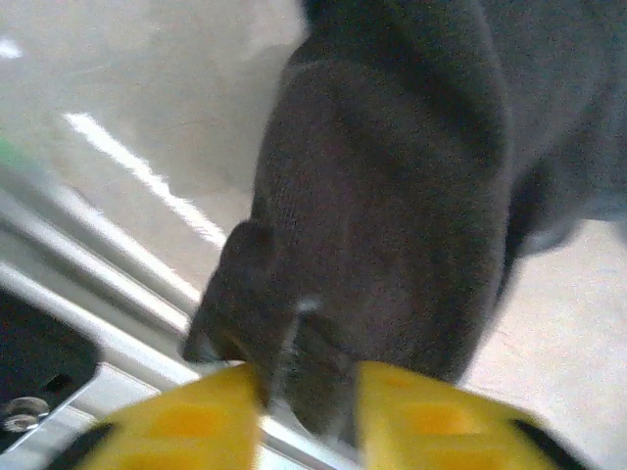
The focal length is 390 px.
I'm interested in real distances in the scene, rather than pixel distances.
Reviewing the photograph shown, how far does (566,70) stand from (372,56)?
0.075 metres

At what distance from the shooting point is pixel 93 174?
0.404ft

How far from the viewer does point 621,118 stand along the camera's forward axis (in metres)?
0.149

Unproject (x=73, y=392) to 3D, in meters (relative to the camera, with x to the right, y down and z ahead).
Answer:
(-0.097, 0.065, 0.158)

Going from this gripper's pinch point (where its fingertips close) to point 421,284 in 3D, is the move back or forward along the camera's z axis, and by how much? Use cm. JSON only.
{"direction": "forward", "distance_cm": 2.4}

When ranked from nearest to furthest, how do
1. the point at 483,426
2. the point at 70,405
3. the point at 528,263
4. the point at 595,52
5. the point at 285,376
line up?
the point at 483,426 → the point at 285,376 → the point at 595,52 → the point at 70,405 → the point at 528,263

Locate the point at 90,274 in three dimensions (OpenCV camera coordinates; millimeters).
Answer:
(-80, 14, 141)

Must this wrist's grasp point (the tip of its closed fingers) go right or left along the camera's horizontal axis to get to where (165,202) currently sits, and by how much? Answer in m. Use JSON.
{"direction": "left", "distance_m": 0.050}

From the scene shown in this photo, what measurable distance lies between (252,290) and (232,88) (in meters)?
0.067

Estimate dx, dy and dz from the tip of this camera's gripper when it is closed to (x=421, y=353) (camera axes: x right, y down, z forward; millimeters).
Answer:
(33, 0, 22)

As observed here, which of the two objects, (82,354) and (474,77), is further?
(82,354)

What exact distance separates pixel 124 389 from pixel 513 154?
0.620 feet

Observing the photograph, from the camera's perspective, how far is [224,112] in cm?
12.3

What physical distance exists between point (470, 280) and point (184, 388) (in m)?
0.085

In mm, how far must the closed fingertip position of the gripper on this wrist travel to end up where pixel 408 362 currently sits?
35

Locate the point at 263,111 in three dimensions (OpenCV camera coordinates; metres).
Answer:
(-0.015, -0.041, 0.125)

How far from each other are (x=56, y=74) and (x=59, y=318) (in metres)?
0.092

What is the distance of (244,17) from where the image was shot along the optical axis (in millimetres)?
111

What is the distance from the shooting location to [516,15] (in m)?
0.119

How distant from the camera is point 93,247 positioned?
5.34 inches

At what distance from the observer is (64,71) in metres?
0.108

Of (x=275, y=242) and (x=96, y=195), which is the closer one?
(x=275, y=242)

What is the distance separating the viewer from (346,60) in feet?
0.358

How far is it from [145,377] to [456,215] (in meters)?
0.148

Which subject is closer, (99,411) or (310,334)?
(310,334)

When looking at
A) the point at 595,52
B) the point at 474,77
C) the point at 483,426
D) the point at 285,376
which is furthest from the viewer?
the point at 595,52

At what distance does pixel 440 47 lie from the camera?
108mm
